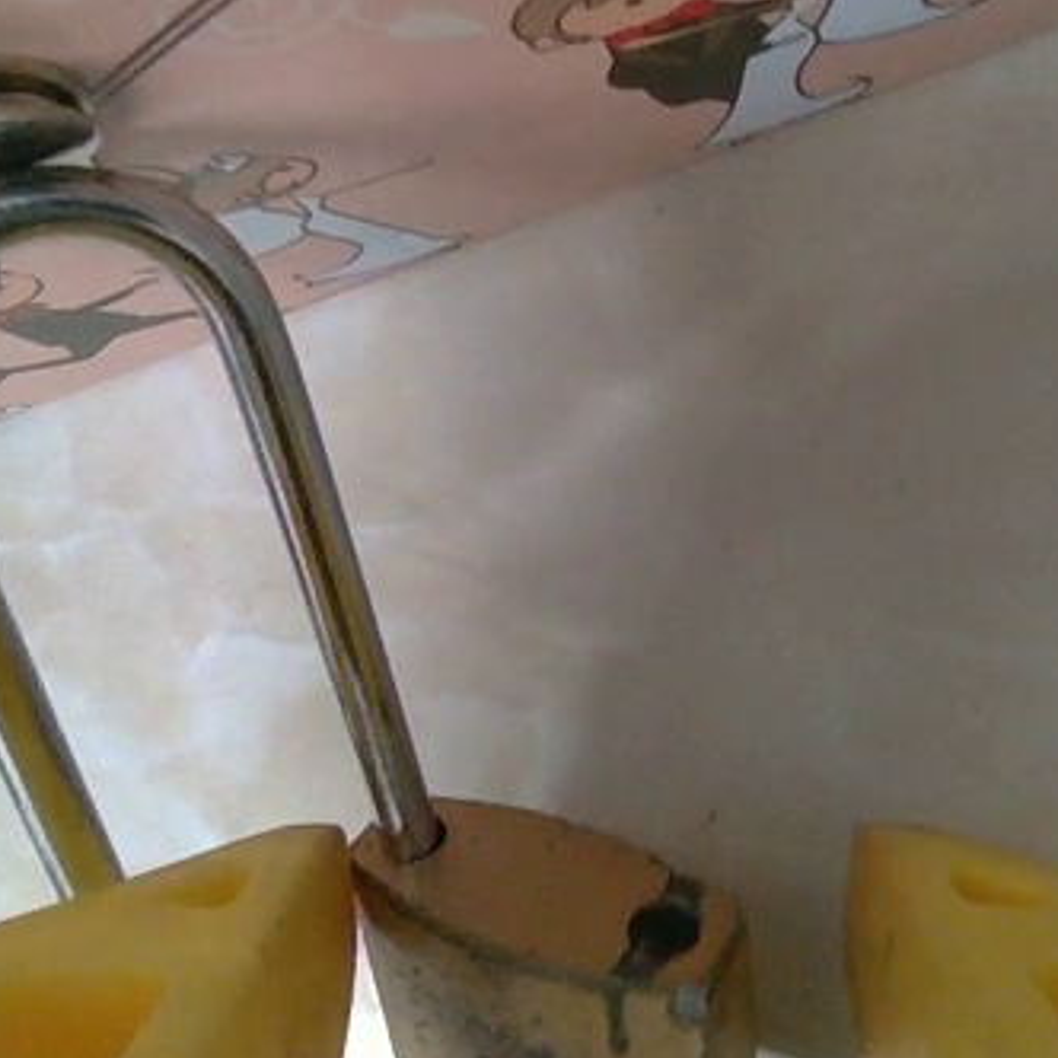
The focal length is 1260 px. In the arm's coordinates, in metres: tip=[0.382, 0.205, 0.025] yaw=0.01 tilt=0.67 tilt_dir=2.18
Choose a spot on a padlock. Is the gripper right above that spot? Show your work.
Padlock: pixel (546, 957)
Where the gripper would land: (601, 888)
Offset right in the picture ≈ -0.002 m
Offset up in the picture ≈ -0.003 m
Picture right, in the arm's axes = (cos(yaw), sin(yaw)) = (cos(0.01), sin(0.01)) = (1.000, 0.010)
Picture up, in the arm's axes = (-sin(yaw), cos(yaw)) = (-0.010, 1.000)
Move = offset right × picture right + offset up × picture up = -0.002 × (1.000, 0.010) + (-0.003) × (-0.010, 1.000) = (-0.002, -0.003) m
New position = tip + move = (0.382, 0.205) + (-0.002, -0.003) = (0.380, 0.202) m
Distance to move = √((-0.002)² + (-0.003)²) = 0.004 m
Lined up (within 0.02 m)? 0.004 < 0.02, so yes
